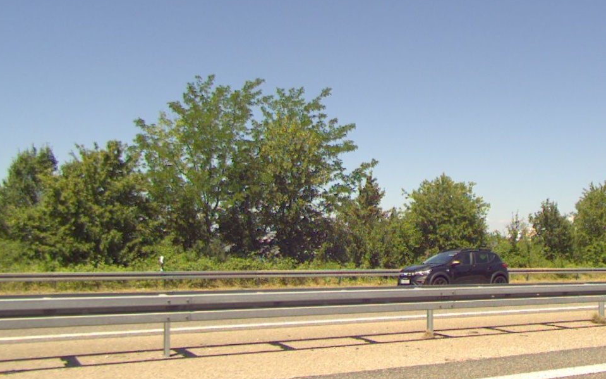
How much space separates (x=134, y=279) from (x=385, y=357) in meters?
21.0

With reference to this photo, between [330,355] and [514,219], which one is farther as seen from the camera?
[514,219]

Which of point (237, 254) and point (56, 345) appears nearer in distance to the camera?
point (56, 345)

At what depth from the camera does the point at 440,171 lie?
37.0m

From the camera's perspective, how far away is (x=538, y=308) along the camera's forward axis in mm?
12745

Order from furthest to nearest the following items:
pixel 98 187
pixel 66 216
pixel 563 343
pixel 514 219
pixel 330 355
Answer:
pixel 514 219, pixel 98 187, pixel 66 216, pixel 563 343, pixel 330 355

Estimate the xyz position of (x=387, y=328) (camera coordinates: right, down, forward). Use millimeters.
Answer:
(1341, 2129, 9731)

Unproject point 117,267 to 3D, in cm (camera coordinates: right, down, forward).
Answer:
(-712, 294, 2479)

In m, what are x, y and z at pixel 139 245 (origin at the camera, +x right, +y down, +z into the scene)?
(-7.40, 2.49, 29.20)

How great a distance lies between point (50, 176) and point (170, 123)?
5842 millimetres

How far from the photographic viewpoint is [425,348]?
793cm

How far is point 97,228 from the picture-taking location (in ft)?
93.9

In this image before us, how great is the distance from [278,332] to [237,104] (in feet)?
70.5

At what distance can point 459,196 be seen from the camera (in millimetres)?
36741

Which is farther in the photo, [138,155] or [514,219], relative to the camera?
[514,219]

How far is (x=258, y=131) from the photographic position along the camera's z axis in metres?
34.8

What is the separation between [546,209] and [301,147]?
19.9 m

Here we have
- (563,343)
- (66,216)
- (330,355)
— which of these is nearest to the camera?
(330,355)

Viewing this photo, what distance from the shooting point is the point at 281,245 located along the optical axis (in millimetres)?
32306

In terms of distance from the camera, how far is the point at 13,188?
31.5 metres

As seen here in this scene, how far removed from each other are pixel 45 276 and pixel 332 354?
61.9ft

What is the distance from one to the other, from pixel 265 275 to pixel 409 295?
2072 centimetres

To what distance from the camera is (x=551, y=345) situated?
318 inches
